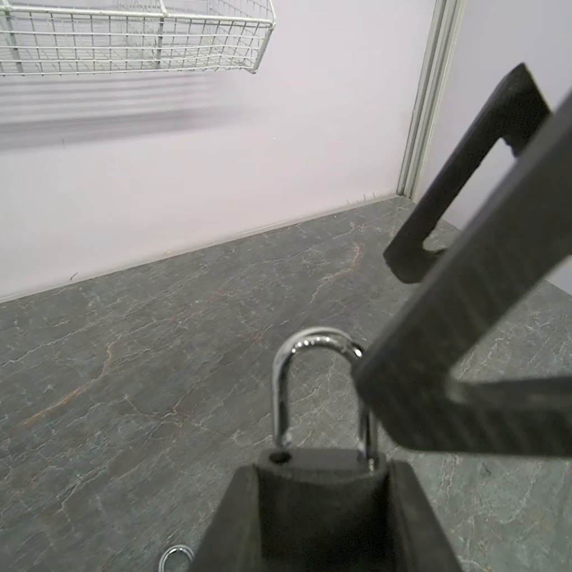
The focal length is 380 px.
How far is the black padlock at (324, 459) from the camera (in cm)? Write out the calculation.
Actual size: about 2.9 cm
Opposite edges: (257, 462), (379, 458)
Apparent size = sqrt((379 - 257)^2 + (462 - 458)^2) = 122 px
Distance = focal length * actual size / apparent size = 380 * 2.9 / 122 = 9.0 cm
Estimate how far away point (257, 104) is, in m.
0.585
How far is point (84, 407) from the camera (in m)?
0.371
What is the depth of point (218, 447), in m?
0.351
